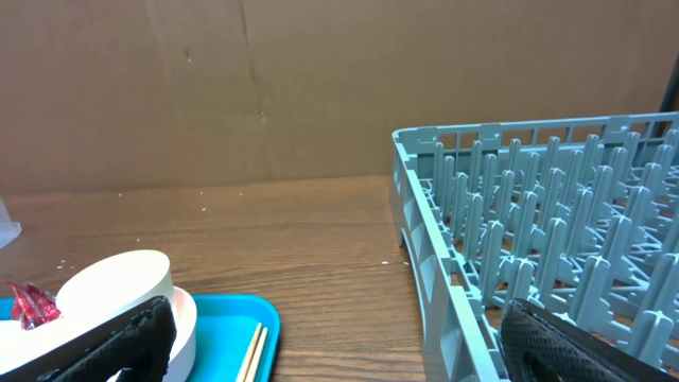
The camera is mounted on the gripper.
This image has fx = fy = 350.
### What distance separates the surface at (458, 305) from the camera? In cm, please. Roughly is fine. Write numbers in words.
twenty-one centimetres

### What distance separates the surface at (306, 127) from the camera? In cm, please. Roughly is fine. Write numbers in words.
sixty-one centimetres

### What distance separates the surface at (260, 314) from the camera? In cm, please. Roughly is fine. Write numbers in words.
thirty-three centimetres

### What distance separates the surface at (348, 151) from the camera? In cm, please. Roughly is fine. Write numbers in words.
sixty-three centimetres

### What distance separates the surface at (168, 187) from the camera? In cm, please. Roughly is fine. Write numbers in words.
sixty-seven centimetres

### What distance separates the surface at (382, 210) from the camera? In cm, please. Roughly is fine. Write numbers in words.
fifty-two centimetres

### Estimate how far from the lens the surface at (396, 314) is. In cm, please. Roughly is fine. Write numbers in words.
thirty-four centimetres

